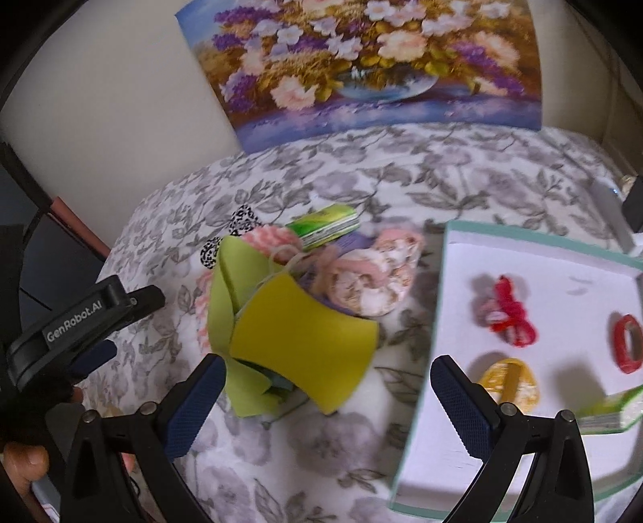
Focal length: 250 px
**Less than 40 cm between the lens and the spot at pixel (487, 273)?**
yes

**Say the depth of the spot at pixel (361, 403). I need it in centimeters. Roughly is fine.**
about 18 cm

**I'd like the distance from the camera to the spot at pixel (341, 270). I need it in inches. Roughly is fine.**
about 7 in

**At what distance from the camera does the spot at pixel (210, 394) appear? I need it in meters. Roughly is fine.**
about 0.09 m

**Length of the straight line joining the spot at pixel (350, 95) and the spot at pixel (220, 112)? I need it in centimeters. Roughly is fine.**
about 30 cm

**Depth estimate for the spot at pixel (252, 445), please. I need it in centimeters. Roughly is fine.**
about 18 cm

